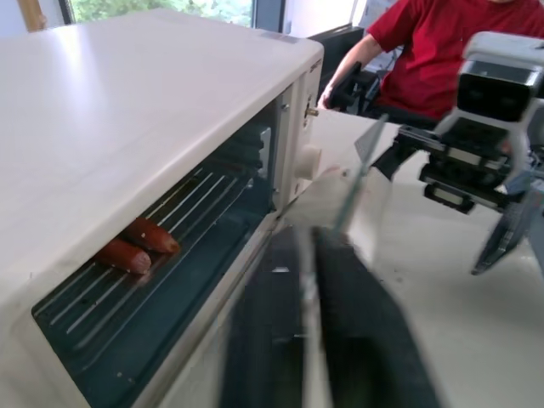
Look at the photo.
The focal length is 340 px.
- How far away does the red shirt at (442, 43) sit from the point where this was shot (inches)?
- 40.8in
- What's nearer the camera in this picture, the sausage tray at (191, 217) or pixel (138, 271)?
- Pixel (138, 271)
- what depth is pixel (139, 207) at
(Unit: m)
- 0.128m
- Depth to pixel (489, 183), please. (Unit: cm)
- 23.6cm
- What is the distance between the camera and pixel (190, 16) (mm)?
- 337mm
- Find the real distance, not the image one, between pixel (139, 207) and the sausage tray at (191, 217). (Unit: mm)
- 160mm
